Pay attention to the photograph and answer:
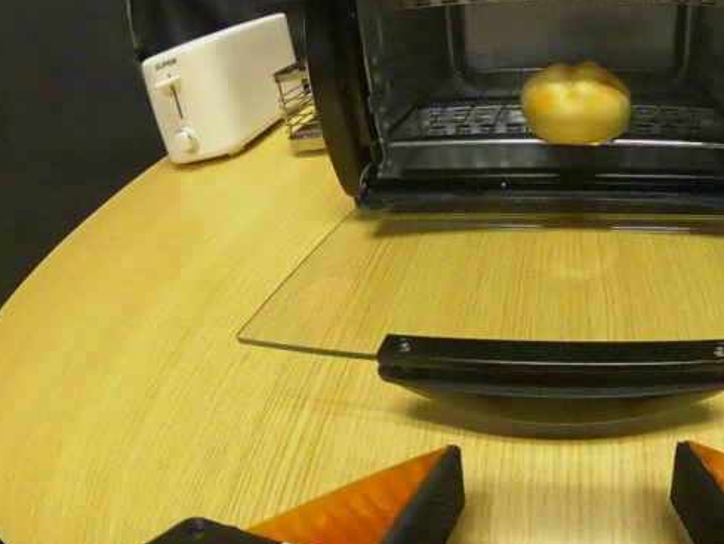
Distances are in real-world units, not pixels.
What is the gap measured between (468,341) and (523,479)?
0.214 feet

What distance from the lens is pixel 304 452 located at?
0.202 metres

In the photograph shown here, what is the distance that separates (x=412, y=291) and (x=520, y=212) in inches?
3.64

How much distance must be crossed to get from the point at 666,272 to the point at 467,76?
28.3cm

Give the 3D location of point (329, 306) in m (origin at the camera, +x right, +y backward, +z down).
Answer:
(-0.020, -0.274, 0.022)

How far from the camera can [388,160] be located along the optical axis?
1.033 ft

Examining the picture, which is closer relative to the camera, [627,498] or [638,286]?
[627,498]

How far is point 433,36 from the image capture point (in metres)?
0.349

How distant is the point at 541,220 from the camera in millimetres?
278

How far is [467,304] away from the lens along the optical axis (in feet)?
0.793

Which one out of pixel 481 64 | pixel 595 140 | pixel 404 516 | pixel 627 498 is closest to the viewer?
pixel 404 516

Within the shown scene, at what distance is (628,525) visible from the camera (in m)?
0.126

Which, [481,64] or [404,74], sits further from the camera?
[481,64]

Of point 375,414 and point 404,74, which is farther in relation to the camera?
point 404,74

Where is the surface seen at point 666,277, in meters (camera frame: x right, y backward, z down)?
(0.156, -0.207, 0.005)

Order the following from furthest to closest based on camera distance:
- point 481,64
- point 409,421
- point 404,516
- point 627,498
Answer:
point 481,64 → point 409,421 → point 627,498 → point 404,516

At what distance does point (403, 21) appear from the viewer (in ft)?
0.975

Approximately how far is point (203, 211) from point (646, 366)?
0.395m

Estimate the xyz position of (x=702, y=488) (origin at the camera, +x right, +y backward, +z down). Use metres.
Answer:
(0.084, -0.092, 0.071)

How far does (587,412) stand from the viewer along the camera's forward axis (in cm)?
14.8

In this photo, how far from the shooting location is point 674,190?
0.738 ft

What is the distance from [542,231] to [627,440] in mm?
159

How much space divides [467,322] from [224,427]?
0.469ft
